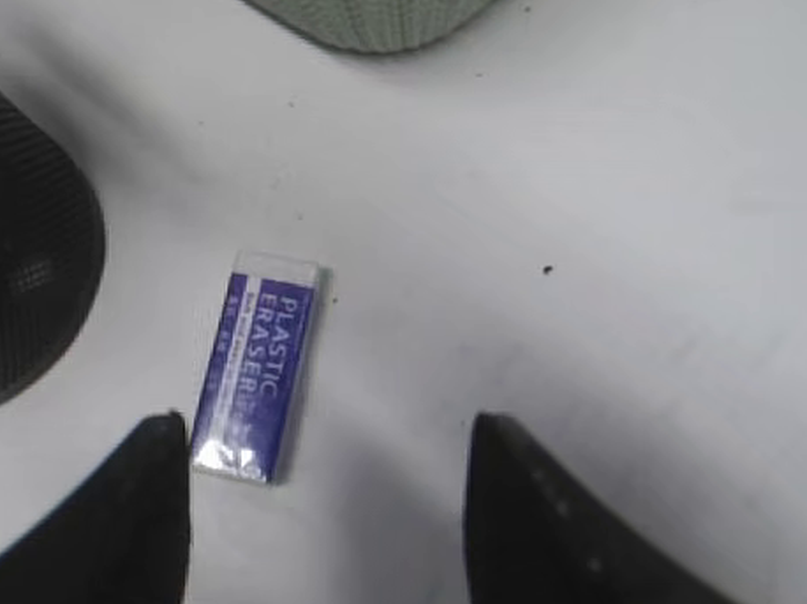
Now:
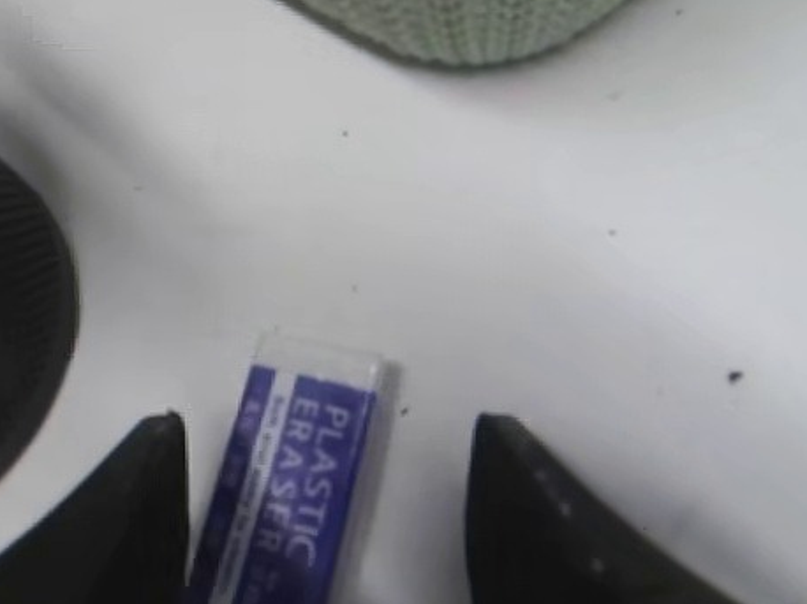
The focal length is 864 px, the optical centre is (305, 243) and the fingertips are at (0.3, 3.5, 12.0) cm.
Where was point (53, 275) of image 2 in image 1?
[87, 211]
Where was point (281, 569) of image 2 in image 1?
[256, 401]
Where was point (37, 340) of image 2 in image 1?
[82, 260]
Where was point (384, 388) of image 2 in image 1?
[321, 285]
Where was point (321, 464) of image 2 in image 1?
[279, 335]
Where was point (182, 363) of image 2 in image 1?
[182, 271]
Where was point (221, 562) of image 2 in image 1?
[217, 399]
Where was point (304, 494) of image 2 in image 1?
[269, 354]
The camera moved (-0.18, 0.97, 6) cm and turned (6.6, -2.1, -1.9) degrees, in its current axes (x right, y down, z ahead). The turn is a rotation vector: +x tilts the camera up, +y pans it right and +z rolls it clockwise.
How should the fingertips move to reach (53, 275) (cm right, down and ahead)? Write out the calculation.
In image 1: (87, 211)
Lens distortion: small
With the camera's turn undone = (87, 211) rotated by (-6.6, 2.1, 1.9) degrees = (120, 304)
Shift in x = 120 - 53 = 67 px
Pixels from centre = 120 - 305 = -185 px
Depth = (focal length * move right - pixels from centre * move ahead) / shift = (864 * (-0.18) - (-185) * 6) / 67 = (-155.52 - (-1110)) / 67 = 954.48 / 67 = 14.2 cm
Right of the camera = (x - centre x) * depth / focal length = (53 - 305) * 14.2 / 864 = -4.1 cm
Down from the camera = (y - centre y) * depth / focal length = (275 - 243) * 14.2 / 864 = 0.5 cm
Offset = (right, down, depth) - fingertips = (-4.1, 0.5, 14.2) - (0.3, 3.5, 12.0) = (-4.4, -3.0, 2.2) cm
Would the fingertips close on that exact spot? no
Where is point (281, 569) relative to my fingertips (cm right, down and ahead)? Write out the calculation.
In image 1: (256, 401)
Lens distortion: small
With the camera's turn undone = (256, 401) rotated by (-6.6, 2.1, 1.9) degrees = (280, 505)
Shift in y = 505 - 569 = -64 px
Pixels from centre = 505 - 243 = 262 px
Depth = (focal length * move down - pixels from centre * move ahead) / shift = (864 * 0.97 - 262 * 6) / (-64) = (838.08 - 1572) / (-64) = -733.92 / (-64) = 11.5 cm
Right of the camera = (x - centre x) * depth / focal length = (281 - 305) * 11.5 / 864 = -0.3 cm
Down from the camera = (y - centre y) * depth / focal length = (569 - 243) * 11.5 / 864 = 4.3 cm
Offset = (right, down, depth) - fingertips = (-0.3, 4.3, 11.5) - (0.3, 3.5, 12.0) = (-0.6, 0.8, -0.5) cm
Would the fingertips close on that exact spot? yes
